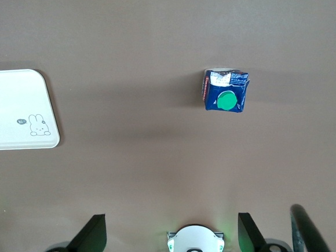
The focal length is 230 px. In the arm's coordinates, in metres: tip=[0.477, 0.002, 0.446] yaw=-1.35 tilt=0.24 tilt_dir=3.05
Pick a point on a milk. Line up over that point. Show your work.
Milk: at (226, 91)
Going straight down, the gripper lands at: (193, 99)
Error right in the image ≈ 0.061 m
Error up in the image ≈ 0.053 m
Image right, in the arm's axes = (cos(yaw), sin(yaw)) = (cos(-1.35), sin(-1.35)) = (0.219, -0.976)
Image up, in the arm's axes = (-sin(yaw), cos(yaw)) = (0.976, 0.219)
Move = error right · image right + error up · image up = 0.061 · (0.219, -0.976) + 0.053 · (0.976, 0.219) = (0.065, -0.048) m
Target = tip + move = (0.477, 0.002) + (0.065, -0.048) = (0.542, -0.046) m
Distance to move = √(0.065² + (-0.048)²) = 0.081 m
Lined up before moving (within 0.02 m)? 0.081 ≥ 0.02, so no
